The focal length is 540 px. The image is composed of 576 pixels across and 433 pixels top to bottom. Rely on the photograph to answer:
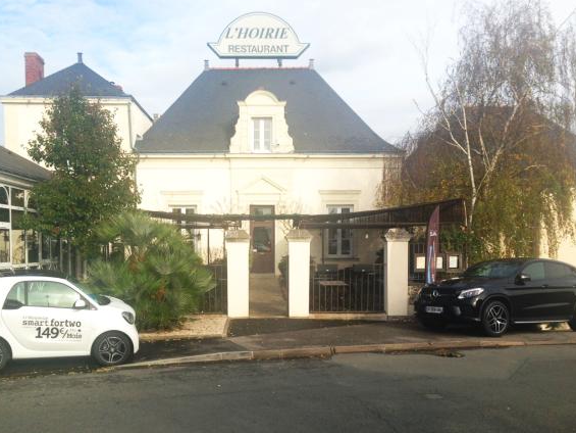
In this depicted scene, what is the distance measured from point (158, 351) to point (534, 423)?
644 centimetres

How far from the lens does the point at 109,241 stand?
39.8ft

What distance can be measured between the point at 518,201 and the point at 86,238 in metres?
11.4

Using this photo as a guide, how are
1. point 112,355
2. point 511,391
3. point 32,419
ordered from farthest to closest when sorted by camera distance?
point 112,355 → point 511,391 → point 32,419

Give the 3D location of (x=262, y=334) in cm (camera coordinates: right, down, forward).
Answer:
(-54, 247, 1142)

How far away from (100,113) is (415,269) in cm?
880

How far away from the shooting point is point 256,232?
2244cm

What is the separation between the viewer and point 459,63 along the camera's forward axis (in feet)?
51.0

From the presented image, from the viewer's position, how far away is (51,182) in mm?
13116

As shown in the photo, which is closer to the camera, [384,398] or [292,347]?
[384,398]

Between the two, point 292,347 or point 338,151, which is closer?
point 292,347

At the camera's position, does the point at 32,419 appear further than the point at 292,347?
No

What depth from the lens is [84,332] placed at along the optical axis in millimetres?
8872

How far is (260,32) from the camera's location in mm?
27398

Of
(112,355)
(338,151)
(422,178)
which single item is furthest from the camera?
(338,151)

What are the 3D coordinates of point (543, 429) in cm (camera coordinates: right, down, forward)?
(269, 224, 579)

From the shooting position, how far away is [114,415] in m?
6.23

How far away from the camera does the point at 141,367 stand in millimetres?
8961

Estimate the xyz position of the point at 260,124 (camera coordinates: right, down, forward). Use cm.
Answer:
(-113, -378, 2225)

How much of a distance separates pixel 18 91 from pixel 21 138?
213cm

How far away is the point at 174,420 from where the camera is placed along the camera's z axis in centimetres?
604

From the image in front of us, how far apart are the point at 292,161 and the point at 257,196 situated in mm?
1995

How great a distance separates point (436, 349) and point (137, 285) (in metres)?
6.22
